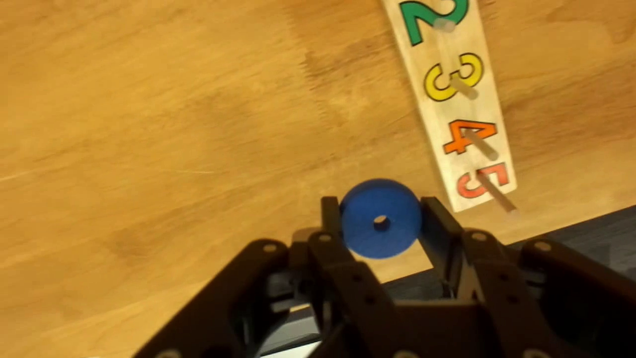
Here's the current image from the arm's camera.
Question: Does the gap between the lens and the pale numbered stand @ 460,112 exceed 5 inches? (Y/N)
Answer: Y

Question: Check which of the surface at 137,171 and the surface at 227,315 is farther from the camera.
Answer: the surface at 137,171

Question: Need depth of the surface at 229,308 from the camera. No need to be exact.
Answer: 4 inches

Question: Tell me the distance from the camera to the surface at 246,321. No need to be exact.
Answer: 4 inches

Question: Depth to the surface at 291,255, please. No need to be exact.
Answer: 5 inches

Question: Camera distance of the surface at 572,58? No need to be exact.
Answer: 10 inches

